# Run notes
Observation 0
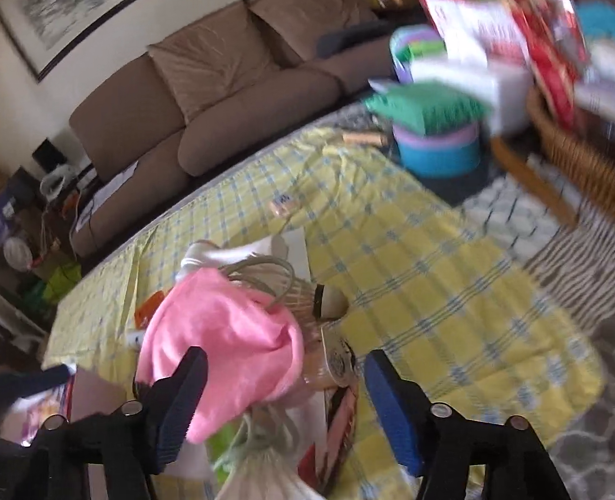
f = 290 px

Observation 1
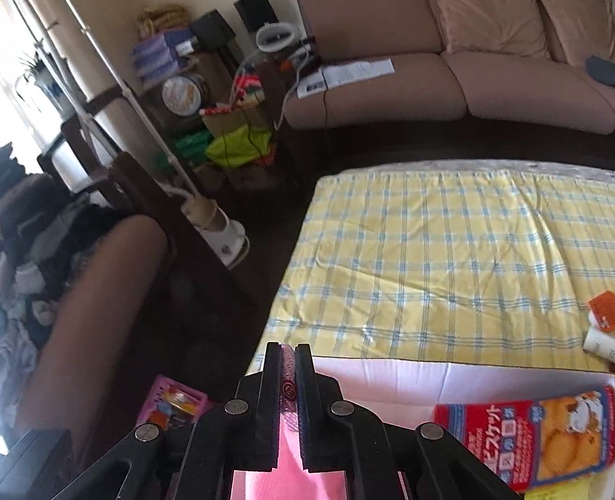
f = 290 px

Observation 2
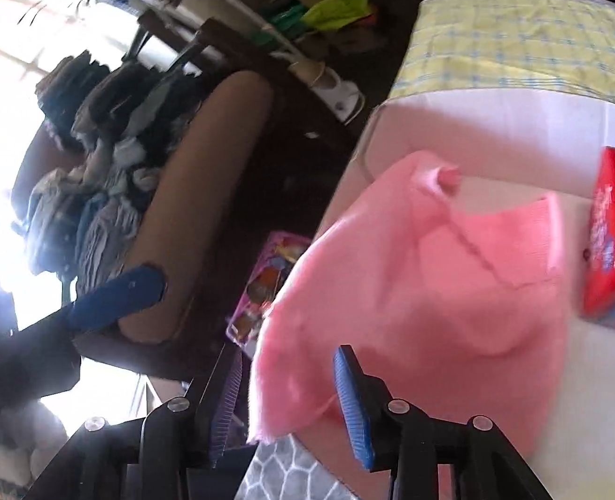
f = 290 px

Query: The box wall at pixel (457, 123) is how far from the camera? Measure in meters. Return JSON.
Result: {"value_m": 0.151}
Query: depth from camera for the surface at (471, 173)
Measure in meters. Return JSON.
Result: {"value_m": 0.180}
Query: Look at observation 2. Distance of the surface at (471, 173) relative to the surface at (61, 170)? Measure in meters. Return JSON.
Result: {"value_m": 0.803}
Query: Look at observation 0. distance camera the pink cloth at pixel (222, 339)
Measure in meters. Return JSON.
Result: {"value_m": 0.187}
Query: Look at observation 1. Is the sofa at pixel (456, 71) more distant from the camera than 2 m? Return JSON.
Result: {"value": false}
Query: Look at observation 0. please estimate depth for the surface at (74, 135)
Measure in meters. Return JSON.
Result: {"value_m": 1.236}
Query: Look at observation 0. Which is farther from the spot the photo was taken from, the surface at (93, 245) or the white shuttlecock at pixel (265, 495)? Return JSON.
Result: {"value": "surface at (93, 245)"}
